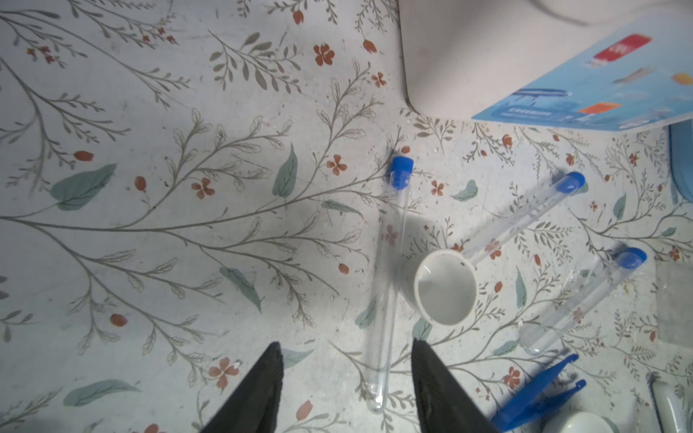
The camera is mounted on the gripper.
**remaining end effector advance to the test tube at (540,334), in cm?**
7 centimetres.

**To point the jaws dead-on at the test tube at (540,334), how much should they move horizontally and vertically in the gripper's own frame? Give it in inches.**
Go 6 inches to the right and 3 inches down.

